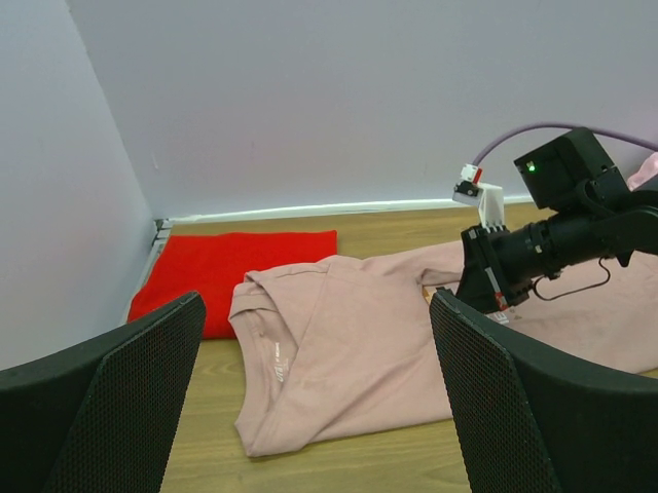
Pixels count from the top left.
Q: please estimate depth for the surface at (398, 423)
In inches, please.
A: 16.7 inches.
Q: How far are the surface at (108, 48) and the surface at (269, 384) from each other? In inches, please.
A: 20.7 inches.
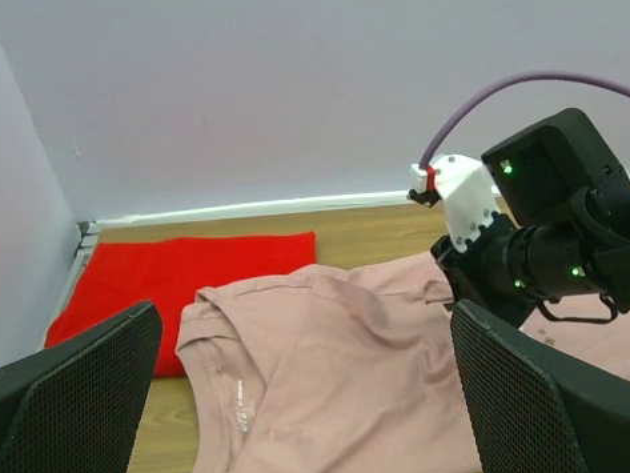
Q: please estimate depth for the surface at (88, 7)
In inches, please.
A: 23.5 inches.
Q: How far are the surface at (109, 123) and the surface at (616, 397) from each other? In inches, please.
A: 27.7 inches.
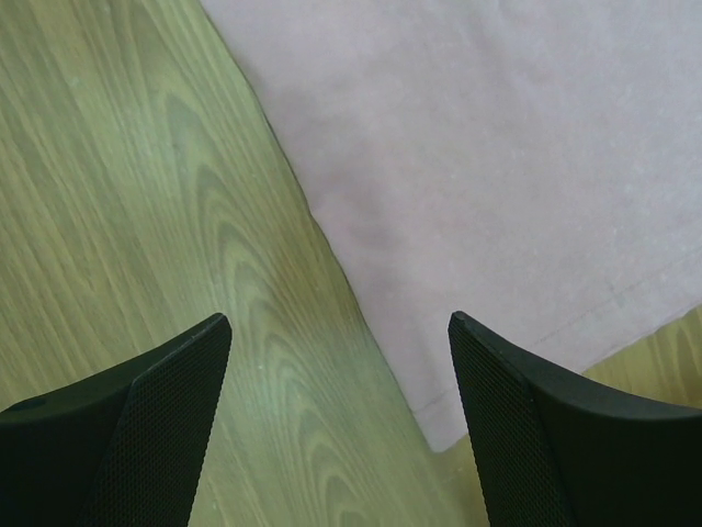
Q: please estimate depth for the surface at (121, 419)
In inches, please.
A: 3.2 inches.
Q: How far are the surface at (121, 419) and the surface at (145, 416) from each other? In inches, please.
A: 0.4 inches.
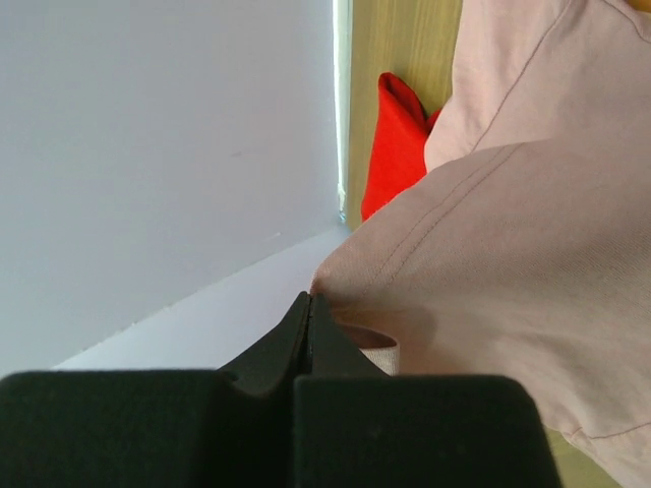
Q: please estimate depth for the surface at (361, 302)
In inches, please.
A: 5.7 inches.
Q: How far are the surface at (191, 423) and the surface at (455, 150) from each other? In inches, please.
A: 10.3 inches.
